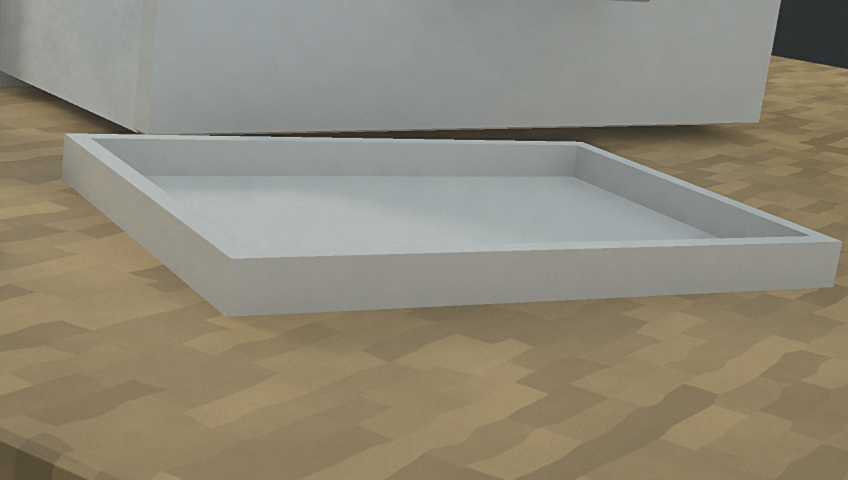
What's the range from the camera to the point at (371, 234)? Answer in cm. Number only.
52.2

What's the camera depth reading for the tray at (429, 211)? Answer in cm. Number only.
56.7

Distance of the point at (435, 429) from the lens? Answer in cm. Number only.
36.0

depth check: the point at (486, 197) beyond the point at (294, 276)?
Yes

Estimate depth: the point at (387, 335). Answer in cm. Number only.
42.5

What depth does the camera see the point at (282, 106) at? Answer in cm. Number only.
64.4

